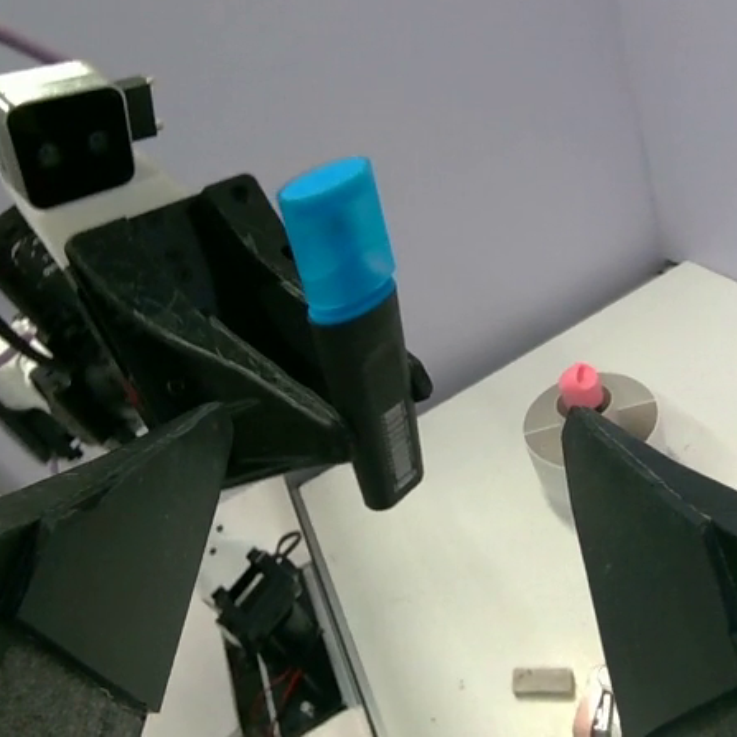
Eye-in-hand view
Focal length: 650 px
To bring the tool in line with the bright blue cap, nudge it left.
